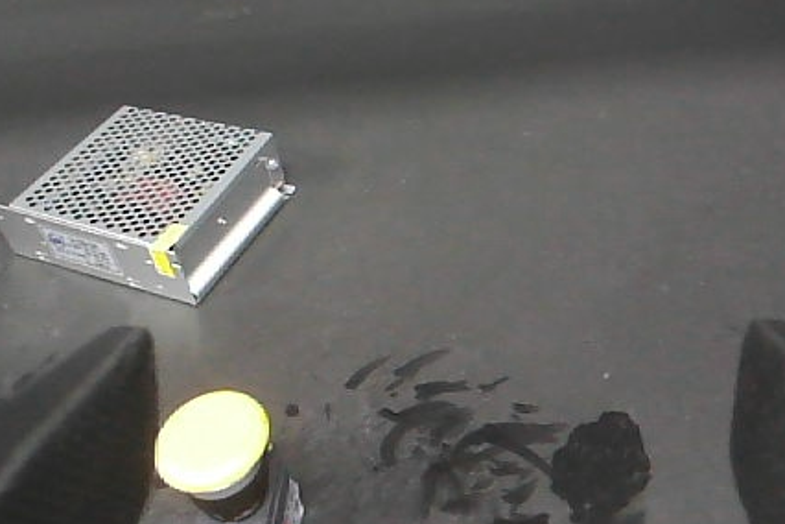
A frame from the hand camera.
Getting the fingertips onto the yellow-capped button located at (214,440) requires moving 7.8 cm to the left, 12.9 cm down and 15.7 cm forward.
